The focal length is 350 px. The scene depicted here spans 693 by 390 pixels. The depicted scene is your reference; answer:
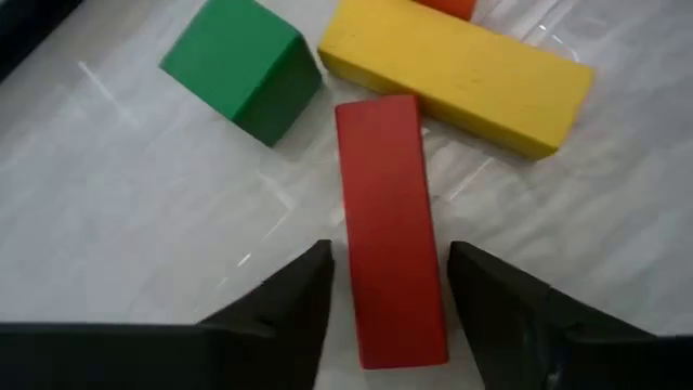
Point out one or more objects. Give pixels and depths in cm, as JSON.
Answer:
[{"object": "yellow bar", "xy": [455, 70], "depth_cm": 9.4}, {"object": "green block", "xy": [239, 65], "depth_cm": 8.8}, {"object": "red bar", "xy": [391, 226], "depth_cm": 9.3}]

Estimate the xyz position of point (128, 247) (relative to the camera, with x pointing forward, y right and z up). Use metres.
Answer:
(0.122, -0.077, -0.017)

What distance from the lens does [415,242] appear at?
3.62 inches

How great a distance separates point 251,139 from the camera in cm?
11.8

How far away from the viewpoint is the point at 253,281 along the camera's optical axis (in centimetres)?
11.4

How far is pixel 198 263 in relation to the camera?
4.62 inches

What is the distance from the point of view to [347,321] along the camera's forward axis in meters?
0.109

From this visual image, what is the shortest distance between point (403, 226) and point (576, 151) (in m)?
0.058

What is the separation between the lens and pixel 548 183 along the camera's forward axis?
0.104m

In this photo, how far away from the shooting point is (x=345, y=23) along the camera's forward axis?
99 millimetres

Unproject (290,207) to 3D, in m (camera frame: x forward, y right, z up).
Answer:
(0.114, -0.019, -0.003)

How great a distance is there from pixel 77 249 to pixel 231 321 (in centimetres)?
10.0

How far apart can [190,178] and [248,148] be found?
2.3cm

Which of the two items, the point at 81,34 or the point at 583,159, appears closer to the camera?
the point at 583,159

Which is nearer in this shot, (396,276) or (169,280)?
(396,276)

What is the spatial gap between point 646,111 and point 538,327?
83mm

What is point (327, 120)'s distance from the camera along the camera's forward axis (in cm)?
11.5
